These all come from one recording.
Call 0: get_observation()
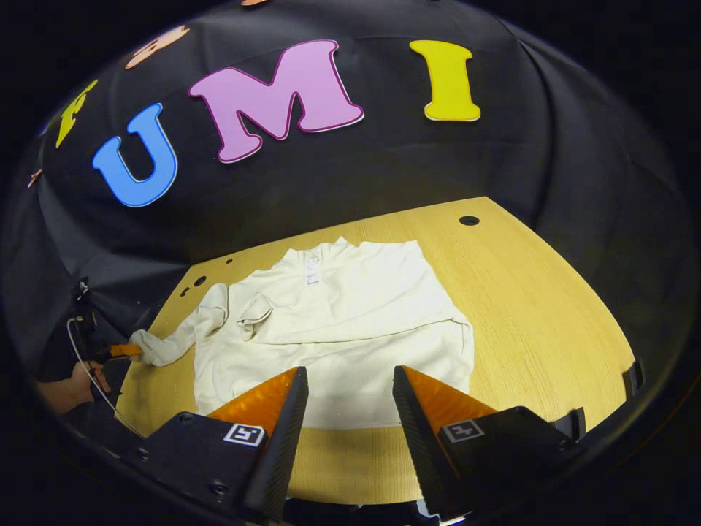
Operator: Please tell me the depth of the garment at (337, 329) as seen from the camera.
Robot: about 383 millimeters
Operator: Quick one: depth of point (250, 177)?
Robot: about 533 millimeters
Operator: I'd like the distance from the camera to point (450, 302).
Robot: about 360 millimeters
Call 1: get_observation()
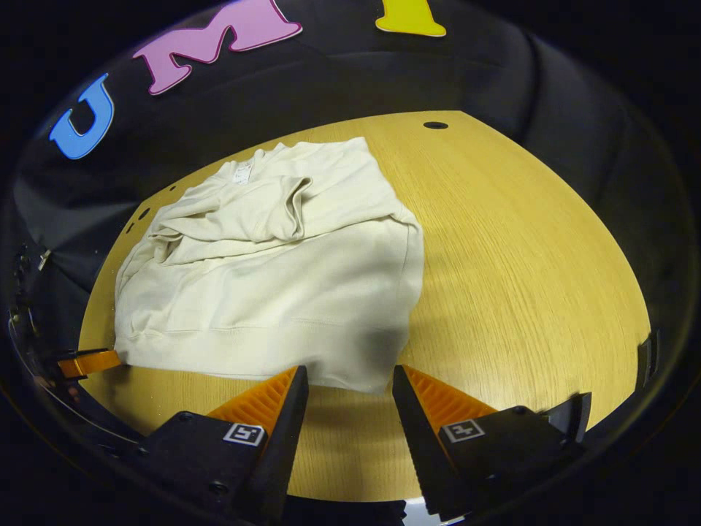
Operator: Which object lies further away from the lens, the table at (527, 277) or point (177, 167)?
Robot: point (177, 167)
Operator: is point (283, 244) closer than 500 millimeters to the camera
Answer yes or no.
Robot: yes
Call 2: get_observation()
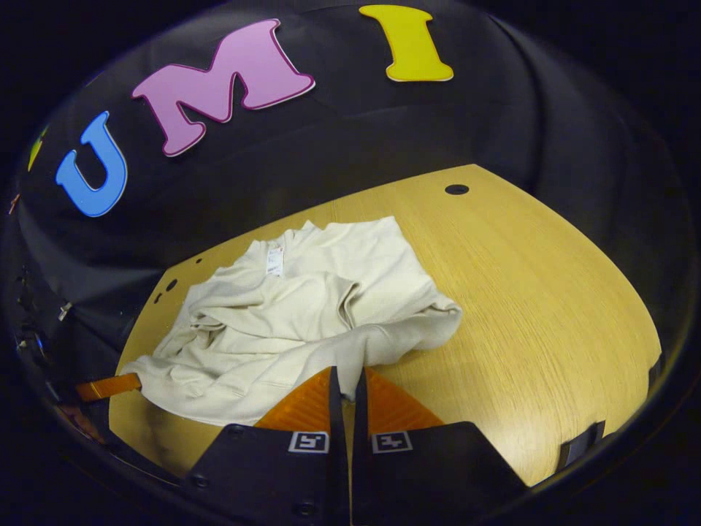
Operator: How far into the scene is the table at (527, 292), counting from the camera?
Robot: about 238 millimeters
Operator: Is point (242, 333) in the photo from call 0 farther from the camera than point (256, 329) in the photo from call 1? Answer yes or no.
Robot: yes
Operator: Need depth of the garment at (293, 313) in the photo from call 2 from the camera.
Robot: about 300 millimeters
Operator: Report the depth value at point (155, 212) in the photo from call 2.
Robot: about 481 millimeters
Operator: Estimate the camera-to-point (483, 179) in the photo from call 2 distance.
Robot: about 494 millimeters
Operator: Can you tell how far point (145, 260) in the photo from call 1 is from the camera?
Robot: about 316 millimeters
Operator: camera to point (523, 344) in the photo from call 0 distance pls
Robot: about 263 millimeters
